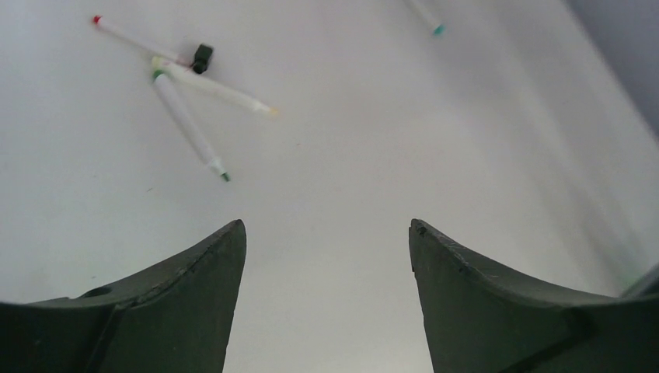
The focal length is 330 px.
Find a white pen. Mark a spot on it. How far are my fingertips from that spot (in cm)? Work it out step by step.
Where the fingertips would meet: at (327, 227), depth ≈ 14.9 cm
White pen: at (163, 85), depth ≈ 27.9 cm
Forward = object depth - fingertip depth = 27.9 - 14.9 = 13.0 cm
Right of the fingertips ≈ -14.0 cm
Down from the fingertips ≈ -10.4 cm
Straight-line distance = √(forward² + right² + down²) = √(13.0² + (-14.0)² + (-10.4)²) = 21.8 cm
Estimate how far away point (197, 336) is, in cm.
9.4
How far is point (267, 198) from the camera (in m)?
0.283
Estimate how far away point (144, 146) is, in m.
0.262
